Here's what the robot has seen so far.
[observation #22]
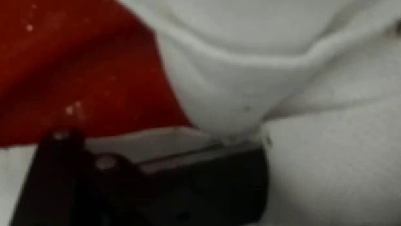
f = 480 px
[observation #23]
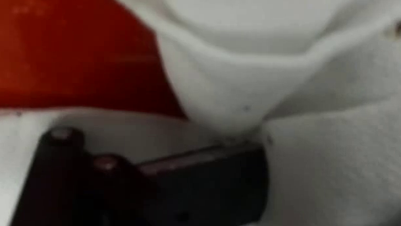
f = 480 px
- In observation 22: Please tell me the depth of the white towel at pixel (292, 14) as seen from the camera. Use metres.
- 0.121 m
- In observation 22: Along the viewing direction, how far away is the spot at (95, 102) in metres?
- 0.154 m
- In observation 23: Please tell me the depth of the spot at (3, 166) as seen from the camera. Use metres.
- 0.136 m
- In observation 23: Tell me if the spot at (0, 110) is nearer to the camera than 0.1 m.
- nope
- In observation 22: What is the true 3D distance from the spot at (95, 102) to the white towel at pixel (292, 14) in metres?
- 0.069 m
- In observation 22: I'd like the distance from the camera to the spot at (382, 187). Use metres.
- 0.115 m
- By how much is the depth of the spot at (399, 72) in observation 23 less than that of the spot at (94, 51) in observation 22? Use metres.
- 0.029 m
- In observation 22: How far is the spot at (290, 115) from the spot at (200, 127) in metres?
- 0.029 m
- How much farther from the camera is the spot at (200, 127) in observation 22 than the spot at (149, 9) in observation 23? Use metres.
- 0.022 m
